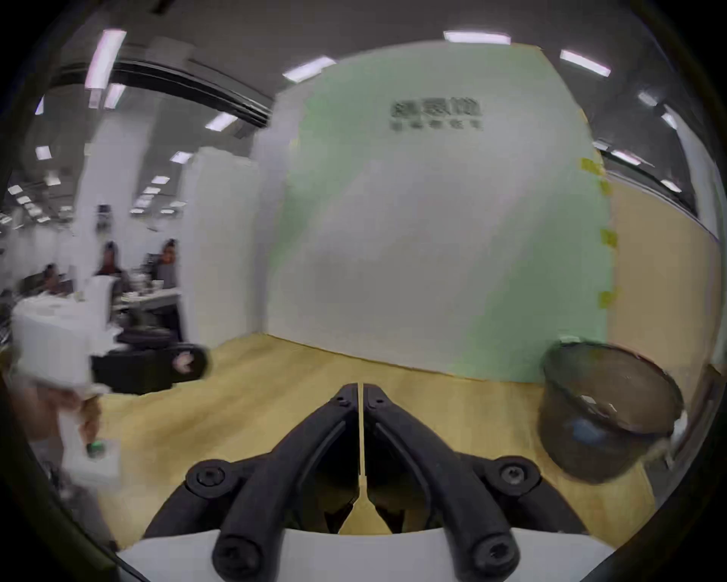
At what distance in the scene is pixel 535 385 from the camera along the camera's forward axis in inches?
16.79

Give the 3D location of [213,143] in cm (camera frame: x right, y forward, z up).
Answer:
(-363.5, 353.8, 358.8)

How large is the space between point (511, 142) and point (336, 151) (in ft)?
1.902

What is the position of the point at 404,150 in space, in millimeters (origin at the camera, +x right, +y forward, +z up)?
(126, 566, 434)

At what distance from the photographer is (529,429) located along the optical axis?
287 mm

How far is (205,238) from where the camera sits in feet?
1.814

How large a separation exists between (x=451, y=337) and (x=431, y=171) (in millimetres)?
466

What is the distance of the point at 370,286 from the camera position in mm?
610

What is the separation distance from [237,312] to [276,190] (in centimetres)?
49.5

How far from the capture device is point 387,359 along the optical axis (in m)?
0.594

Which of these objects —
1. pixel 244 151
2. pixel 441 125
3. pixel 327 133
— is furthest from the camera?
pixel 244 151

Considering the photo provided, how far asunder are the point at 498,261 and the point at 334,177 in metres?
0.563

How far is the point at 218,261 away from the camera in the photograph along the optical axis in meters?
0.611

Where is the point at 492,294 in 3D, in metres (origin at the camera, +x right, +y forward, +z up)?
(0.327, 0.486, -0.008)

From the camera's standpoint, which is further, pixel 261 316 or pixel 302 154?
pixel 261 316

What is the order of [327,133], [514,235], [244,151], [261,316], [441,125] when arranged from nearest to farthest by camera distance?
[514,235] → [441,125] → [327,133] → [261,316] → [244,151]

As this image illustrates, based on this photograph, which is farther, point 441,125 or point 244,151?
point 244,151

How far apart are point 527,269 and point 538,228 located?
11.9cm

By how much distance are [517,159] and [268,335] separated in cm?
101.8

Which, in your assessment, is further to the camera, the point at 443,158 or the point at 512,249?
the point at 443,158

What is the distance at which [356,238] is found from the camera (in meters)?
0.625

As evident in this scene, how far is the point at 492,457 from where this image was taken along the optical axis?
0.246 m

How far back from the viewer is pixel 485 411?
371 millimetres
